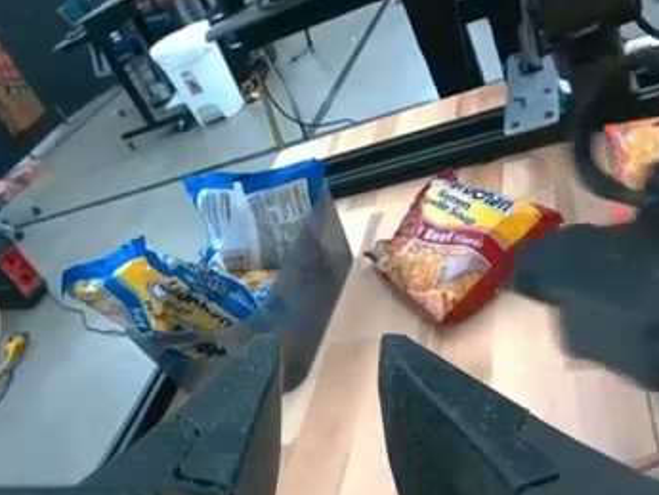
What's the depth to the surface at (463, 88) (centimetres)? Roughly 100.3 cm.
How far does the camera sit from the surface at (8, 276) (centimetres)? Close to 299.9 cm.
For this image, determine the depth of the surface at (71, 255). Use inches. 133.6 in from the camera.
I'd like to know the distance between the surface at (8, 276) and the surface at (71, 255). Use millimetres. Around 439 mm, point to point.
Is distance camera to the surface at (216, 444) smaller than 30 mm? no
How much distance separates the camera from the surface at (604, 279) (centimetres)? 22.0 cm or so.
